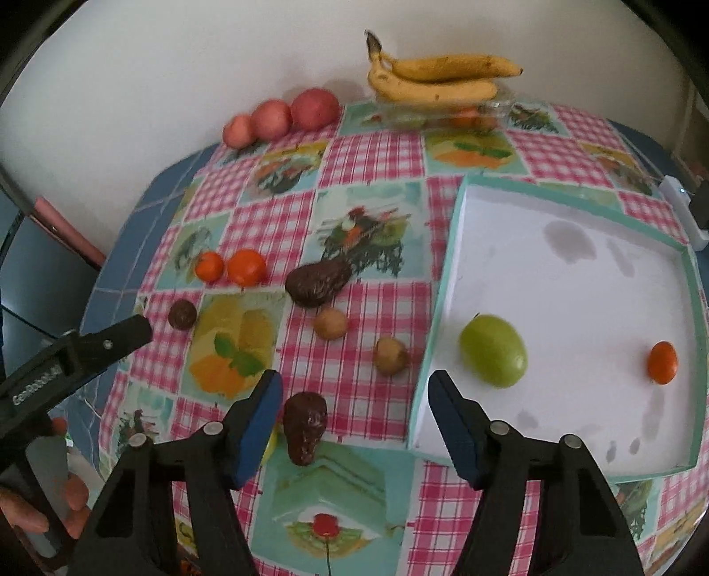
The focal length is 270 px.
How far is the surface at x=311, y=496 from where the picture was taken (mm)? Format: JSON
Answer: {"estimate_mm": 163}
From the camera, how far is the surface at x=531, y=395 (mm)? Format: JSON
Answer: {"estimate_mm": 153}
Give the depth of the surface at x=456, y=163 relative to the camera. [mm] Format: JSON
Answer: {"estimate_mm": 254}
